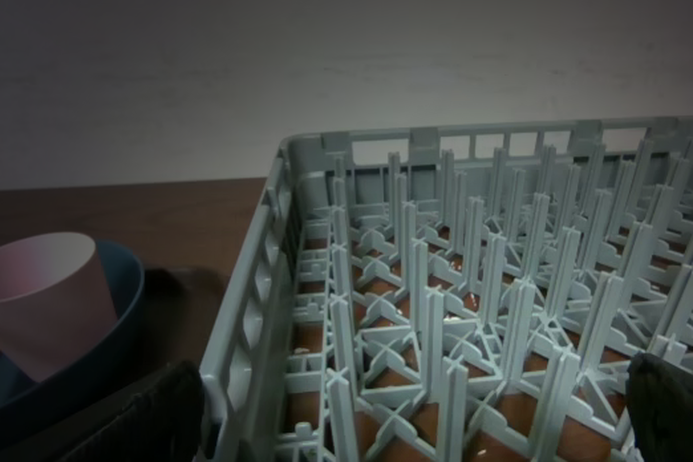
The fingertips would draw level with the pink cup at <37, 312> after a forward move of 5.4 inches.
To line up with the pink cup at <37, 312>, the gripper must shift left.
